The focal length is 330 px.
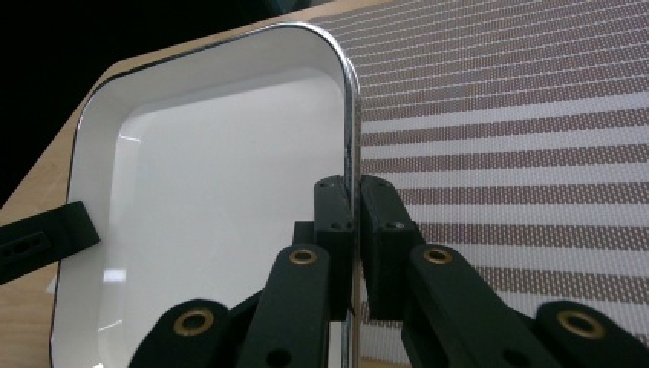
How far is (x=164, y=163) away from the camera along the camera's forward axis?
0.178 metres

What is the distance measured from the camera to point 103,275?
0.581 ft

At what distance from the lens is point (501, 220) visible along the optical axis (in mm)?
171

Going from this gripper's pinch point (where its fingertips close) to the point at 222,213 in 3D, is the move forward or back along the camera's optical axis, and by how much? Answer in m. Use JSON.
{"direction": "forward", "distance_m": 0.043}

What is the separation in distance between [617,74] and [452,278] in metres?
0.208

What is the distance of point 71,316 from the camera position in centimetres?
16.3

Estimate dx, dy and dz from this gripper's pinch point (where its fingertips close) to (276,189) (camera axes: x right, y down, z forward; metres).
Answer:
(-0.029, -0.004, 0.029)

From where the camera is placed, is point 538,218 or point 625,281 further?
point 538,218

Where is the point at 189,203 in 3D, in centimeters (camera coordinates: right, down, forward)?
(-6.8, 1.0, 16.7)

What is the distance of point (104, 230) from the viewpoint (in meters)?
0.178

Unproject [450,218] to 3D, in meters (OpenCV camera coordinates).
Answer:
(0.069, 0.019, 0.181)

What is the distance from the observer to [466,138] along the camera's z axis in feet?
0.669

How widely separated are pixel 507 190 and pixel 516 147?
29 mm

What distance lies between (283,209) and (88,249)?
118mm

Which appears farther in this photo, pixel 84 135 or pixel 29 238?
pixel 84 135

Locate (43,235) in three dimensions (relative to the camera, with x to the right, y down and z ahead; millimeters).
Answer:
(-122, 23, 144)

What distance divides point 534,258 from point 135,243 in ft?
0.656

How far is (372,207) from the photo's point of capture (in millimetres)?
82

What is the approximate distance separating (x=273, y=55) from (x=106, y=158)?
109 millimetres

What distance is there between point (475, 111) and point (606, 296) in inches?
4.77

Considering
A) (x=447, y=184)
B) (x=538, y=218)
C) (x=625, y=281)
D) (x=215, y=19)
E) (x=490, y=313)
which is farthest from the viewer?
(x=215, y=19)

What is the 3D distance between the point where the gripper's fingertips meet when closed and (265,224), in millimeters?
43

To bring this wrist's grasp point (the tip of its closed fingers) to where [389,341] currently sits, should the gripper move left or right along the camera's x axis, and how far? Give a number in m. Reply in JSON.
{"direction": "right", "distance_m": 0.023}

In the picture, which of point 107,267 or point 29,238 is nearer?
point 29,238

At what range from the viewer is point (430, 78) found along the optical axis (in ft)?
0.791

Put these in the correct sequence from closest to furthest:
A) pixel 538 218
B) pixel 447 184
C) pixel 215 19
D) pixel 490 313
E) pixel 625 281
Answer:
1. pixel 490 313
2. pixel 625 281
3. pixel 538 218
4. pixel 447 184
5. pixel 215 19

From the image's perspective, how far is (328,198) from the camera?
0.283 feet
